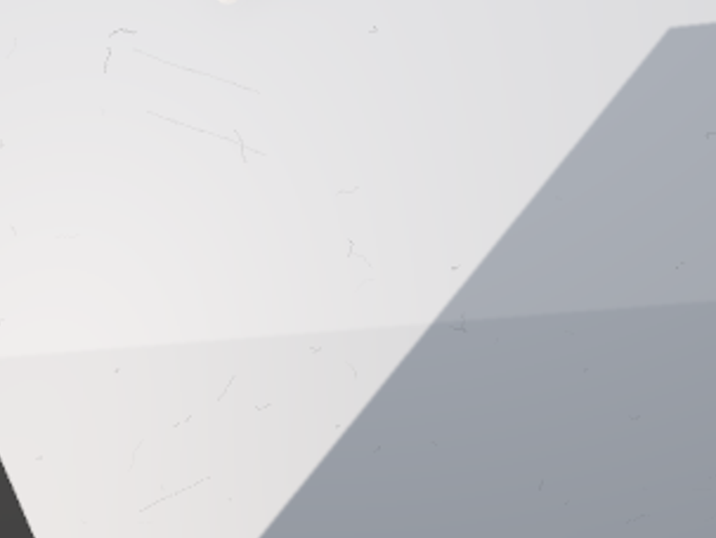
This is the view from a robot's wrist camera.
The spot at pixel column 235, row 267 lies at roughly 0.400 m from the camera.
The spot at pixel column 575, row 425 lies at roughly 0.468 m from the camera.
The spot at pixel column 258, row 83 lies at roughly 0.352 m from the camera.
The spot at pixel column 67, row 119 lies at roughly 0.355 m from the camera.
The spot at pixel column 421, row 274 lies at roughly 0.409 m from the camera.
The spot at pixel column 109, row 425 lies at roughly 0.452 m from the camera.
